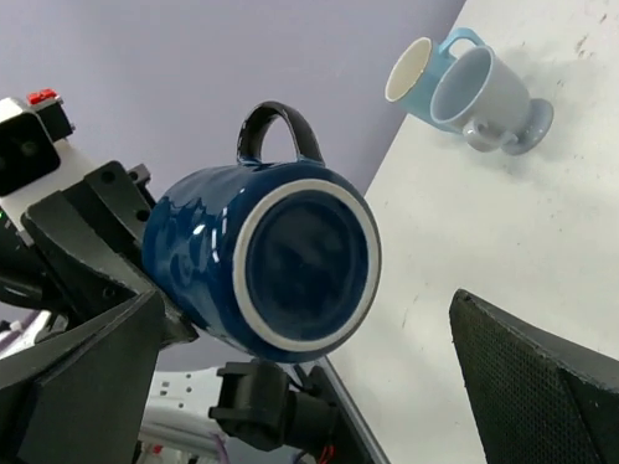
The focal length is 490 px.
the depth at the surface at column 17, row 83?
about 663 millimeters
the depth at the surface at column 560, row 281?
about 403 millimeters
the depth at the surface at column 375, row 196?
about 765 millimeters
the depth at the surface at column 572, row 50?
about 500 millimeters
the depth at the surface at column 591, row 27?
about 489 millimeters
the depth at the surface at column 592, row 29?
about 487 millimeters
